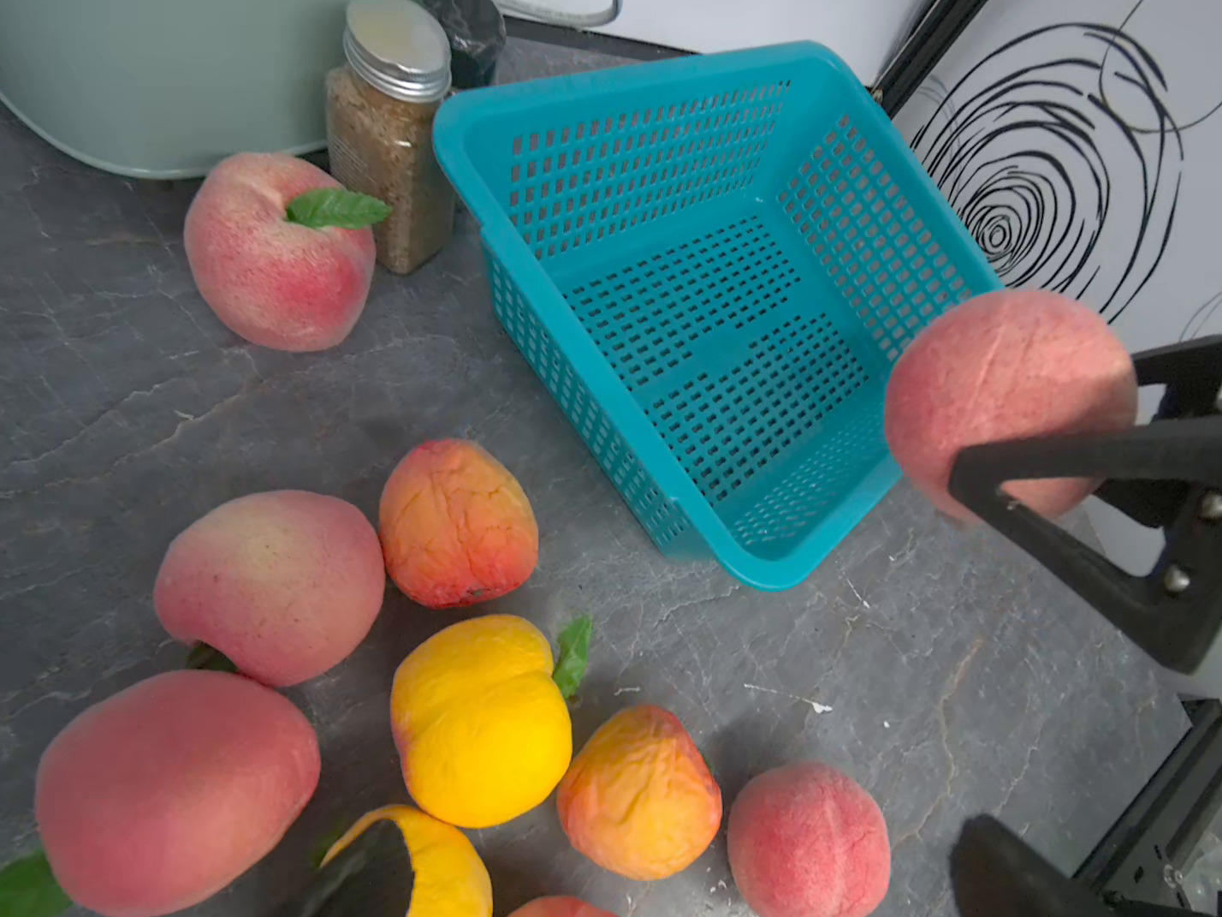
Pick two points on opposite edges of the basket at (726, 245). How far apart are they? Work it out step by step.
True size ≈ 26.3 cm
Opposite edges: (592, 72), (884, 493)
Apparent size = √((884 − 592)² + (493 − 72)²) = 512 px
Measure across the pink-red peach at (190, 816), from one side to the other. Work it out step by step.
True size ≈ 6.9 cm
Opposite edges: (126, 688), (225, 886)
Apparent size = √((225 − 126)² + (886 − 688)²) = 221 px
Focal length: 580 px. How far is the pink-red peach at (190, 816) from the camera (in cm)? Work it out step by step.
Distance from the camera = focal length × true size ÷ apparent size = 580 × 6.9 ÷ 221 = 18.1 cm
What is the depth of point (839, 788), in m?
0.288
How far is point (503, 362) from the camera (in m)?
0.351
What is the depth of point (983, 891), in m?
0.086
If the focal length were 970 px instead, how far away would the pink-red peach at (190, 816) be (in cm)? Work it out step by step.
Distance from the camera = focal length × true size ÷ apparent size = 970 × 6.9 ÷ 221 = 30.3 cm
